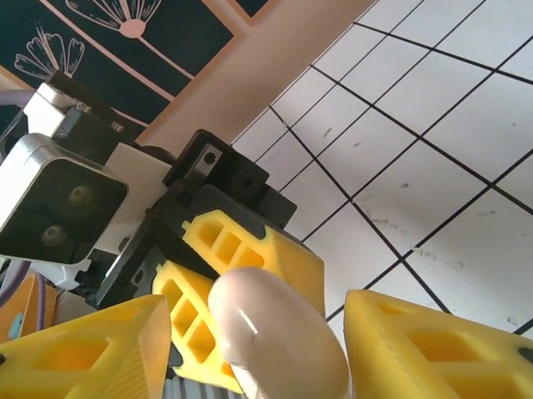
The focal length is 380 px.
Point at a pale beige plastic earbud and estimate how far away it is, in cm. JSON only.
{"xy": [284, 354], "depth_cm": 7.7}
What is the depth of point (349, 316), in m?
0.087
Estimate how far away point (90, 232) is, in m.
0.155
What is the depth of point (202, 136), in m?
0.191
